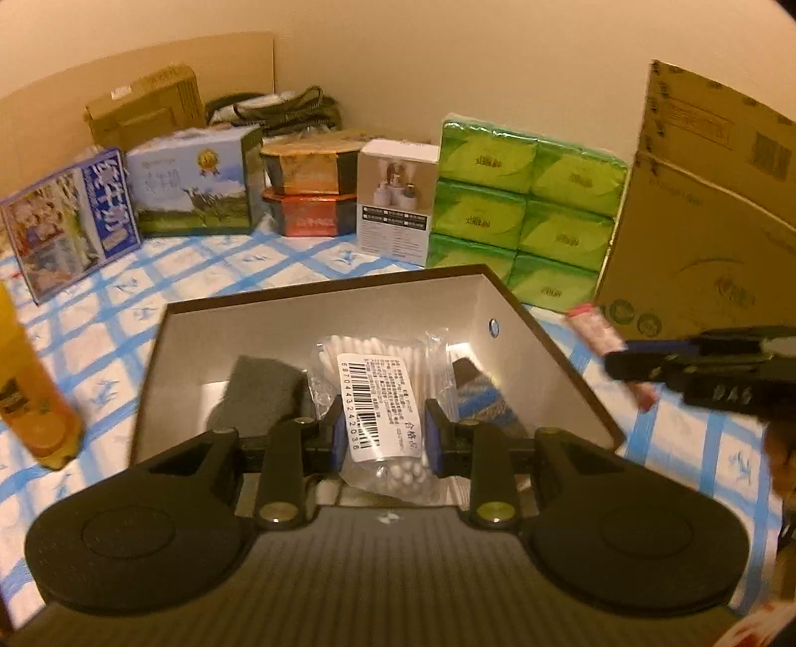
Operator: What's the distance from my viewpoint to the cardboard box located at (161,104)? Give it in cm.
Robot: 95.7 cm
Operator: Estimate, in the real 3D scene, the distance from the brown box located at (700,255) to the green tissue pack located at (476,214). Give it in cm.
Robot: 32.4 cm
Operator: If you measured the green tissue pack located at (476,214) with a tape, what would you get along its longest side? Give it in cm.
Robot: 13.0 cm
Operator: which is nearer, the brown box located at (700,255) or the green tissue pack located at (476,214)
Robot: the brown box
